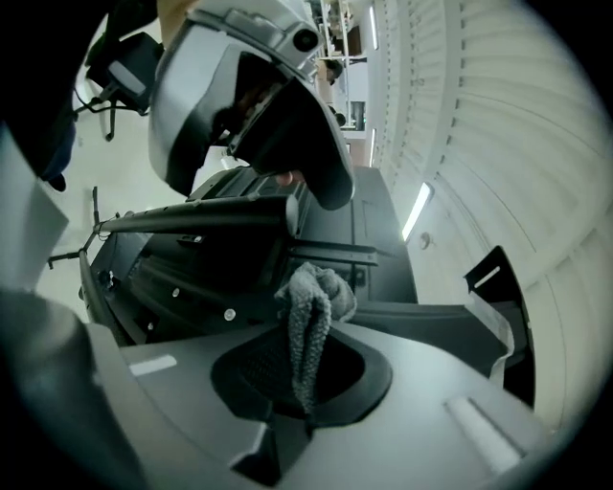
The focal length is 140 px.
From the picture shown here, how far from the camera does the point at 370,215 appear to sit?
32.8 cm

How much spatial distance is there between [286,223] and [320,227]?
154mm

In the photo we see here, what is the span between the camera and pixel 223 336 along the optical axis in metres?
0.06

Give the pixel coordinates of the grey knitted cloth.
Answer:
[309, 322]

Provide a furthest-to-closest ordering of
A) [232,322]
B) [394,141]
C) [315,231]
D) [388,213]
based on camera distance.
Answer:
[394,141], [388,213], [315,231], [232,322]

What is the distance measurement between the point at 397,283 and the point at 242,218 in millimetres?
265

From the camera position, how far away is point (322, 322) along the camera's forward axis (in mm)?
75

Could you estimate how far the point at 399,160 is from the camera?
8.904 ft

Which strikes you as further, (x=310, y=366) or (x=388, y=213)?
(x=388, y=213)

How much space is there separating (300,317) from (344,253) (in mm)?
159

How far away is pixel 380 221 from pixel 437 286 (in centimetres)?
189.9

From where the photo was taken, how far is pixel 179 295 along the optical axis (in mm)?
135

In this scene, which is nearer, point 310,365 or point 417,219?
point 310,365

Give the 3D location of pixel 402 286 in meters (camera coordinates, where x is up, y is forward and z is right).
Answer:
(-0.076, 0.227, 0.172)

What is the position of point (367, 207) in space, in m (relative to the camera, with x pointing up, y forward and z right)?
(0.096, 0.348, 0.154)

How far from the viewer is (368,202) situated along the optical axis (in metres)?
0.36

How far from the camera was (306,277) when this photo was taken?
0.330 ft

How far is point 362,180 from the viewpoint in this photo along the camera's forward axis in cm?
44.1
